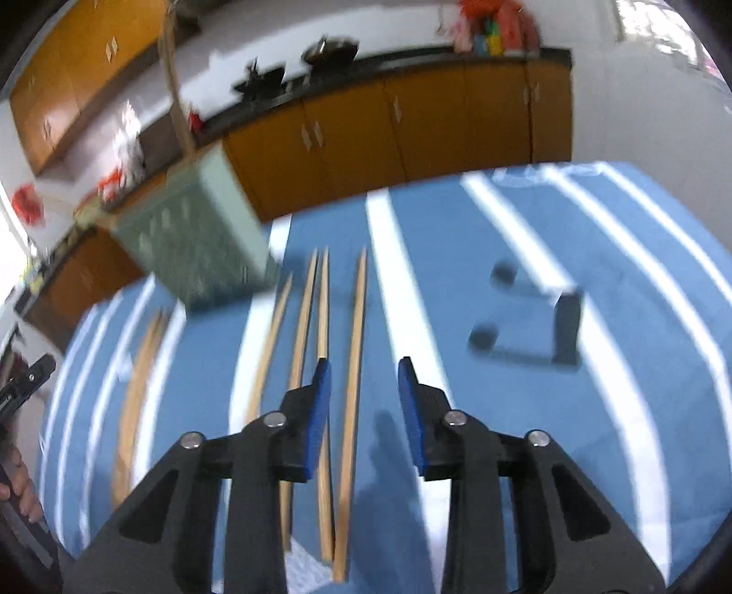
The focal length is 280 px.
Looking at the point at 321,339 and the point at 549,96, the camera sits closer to the point at 321,339.
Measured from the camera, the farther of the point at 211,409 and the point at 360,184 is the point at 360,184.
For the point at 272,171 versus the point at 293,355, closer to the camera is the point at 293,355.
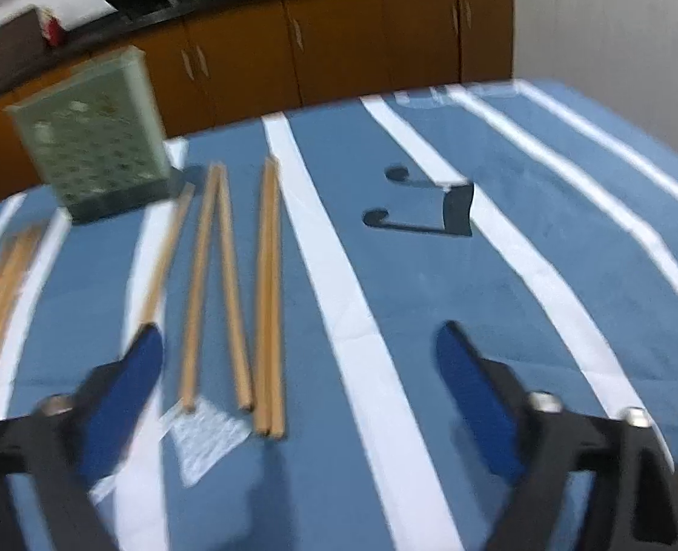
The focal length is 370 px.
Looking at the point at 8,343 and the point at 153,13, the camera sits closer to the point at 8,343.
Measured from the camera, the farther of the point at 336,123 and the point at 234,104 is the point at 234,104.
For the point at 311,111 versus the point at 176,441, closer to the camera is the point at 176,441.
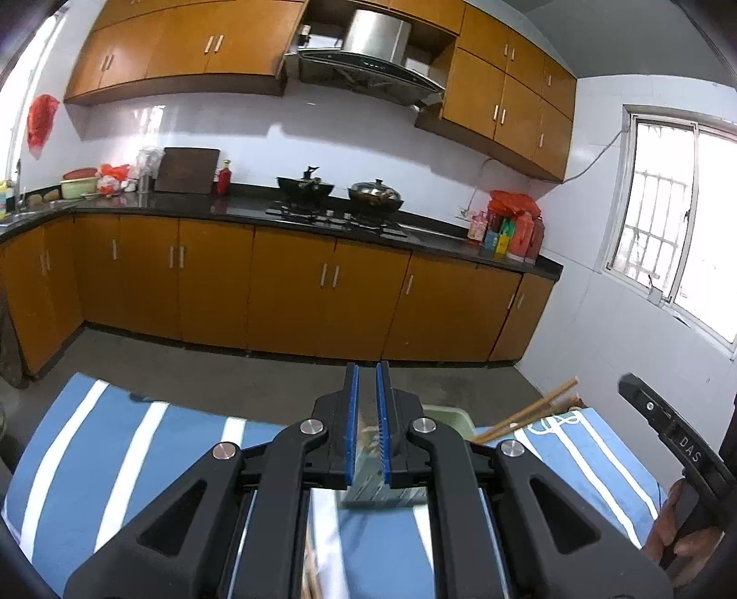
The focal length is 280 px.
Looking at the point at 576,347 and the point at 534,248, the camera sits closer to the point at 576,347.
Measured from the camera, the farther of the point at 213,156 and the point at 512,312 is the point at 512,312.
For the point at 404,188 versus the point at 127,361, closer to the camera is the point at 127,361.
